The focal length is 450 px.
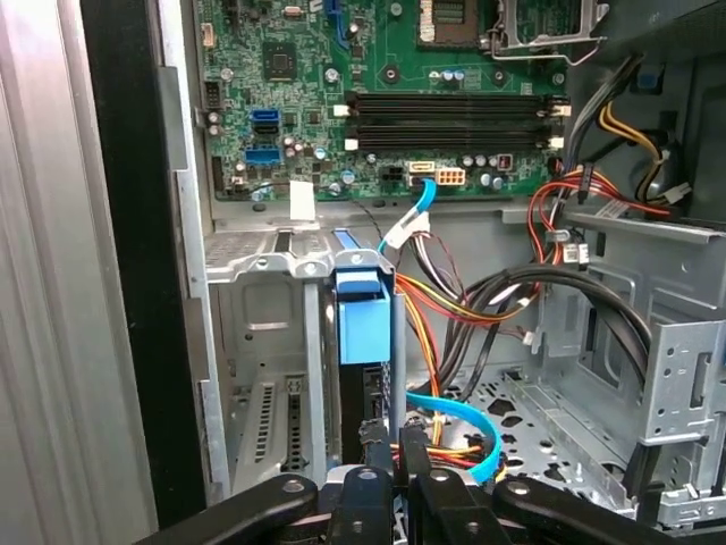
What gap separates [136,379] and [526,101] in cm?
29.3

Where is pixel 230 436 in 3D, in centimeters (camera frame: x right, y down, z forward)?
(-8.0, 9.6, 27.1)

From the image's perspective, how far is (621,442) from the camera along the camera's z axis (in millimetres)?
280

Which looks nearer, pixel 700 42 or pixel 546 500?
pixel 546 500

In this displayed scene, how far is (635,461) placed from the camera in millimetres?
239

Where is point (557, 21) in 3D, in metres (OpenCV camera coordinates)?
(0.132, -0.174, 0.300)

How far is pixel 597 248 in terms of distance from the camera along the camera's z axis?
297mm

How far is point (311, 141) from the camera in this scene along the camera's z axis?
30.0cm

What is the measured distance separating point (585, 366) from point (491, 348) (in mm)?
78

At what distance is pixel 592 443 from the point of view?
284mm

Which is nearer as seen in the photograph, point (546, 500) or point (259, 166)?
point (546, 500)

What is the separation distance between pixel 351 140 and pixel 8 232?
0.241 meters

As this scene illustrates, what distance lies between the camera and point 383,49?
294 millimetres

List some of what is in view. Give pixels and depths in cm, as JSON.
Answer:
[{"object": "disk", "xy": [364, 324], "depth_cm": 18.5}]

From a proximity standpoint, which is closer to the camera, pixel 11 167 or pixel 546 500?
pixel 546 500

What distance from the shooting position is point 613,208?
303 mm

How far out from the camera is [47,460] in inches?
13.51

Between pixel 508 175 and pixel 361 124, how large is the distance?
11.4 cm
